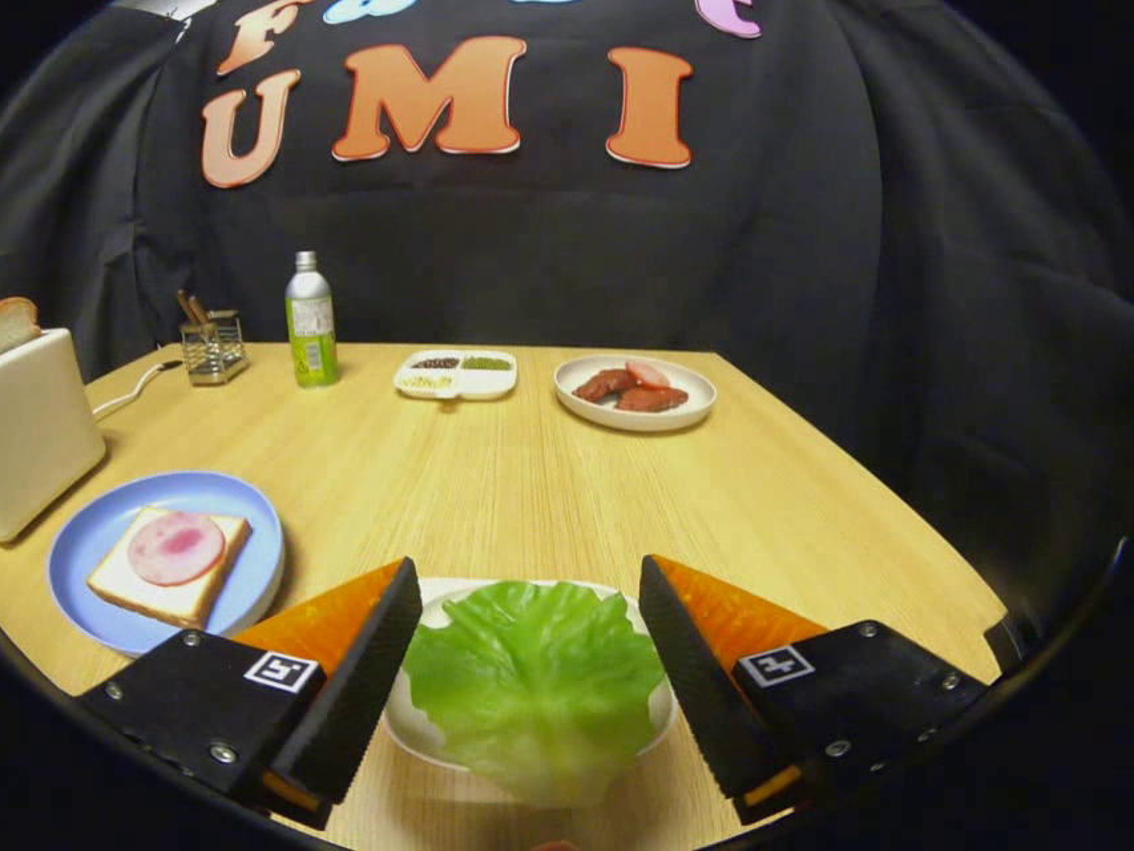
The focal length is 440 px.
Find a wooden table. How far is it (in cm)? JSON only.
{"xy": [492, 479], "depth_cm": 36.7}
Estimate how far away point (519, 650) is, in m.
0.172
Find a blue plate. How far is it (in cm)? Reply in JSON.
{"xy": [253, 559], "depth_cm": 22.7}
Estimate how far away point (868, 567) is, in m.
0.223
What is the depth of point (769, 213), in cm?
66.2
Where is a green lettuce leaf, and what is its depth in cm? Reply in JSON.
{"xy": [532, 680], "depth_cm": 15.5}
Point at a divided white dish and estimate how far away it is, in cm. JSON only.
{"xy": [455, 374], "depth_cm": 57.3}
